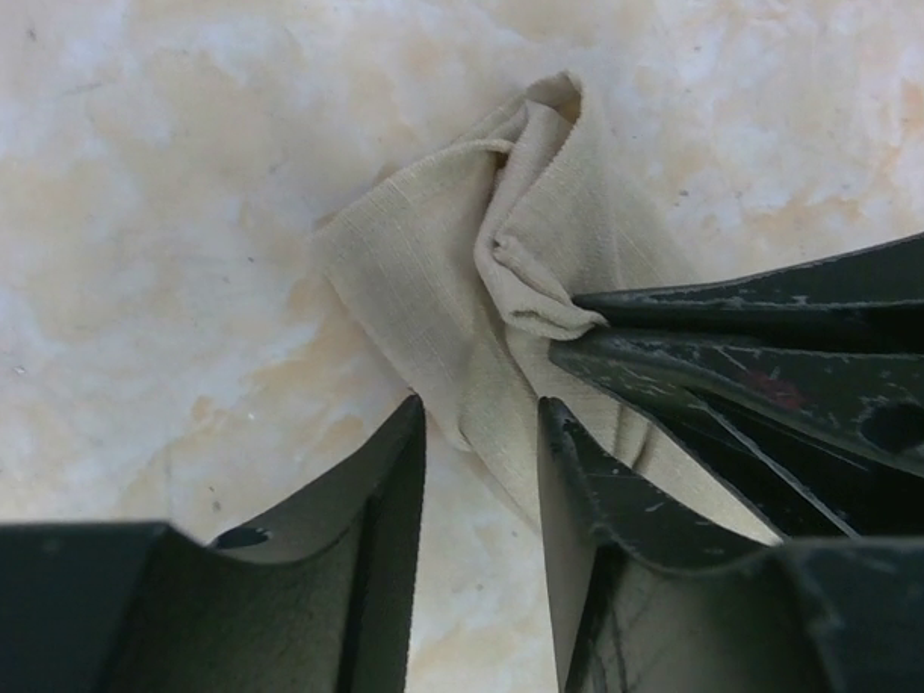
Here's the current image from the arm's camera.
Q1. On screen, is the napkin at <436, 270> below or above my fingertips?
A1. above

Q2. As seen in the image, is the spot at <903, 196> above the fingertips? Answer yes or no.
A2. yes

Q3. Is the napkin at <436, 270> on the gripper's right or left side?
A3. left

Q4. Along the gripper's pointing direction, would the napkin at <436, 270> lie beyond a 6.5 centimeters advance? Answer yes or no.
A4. no

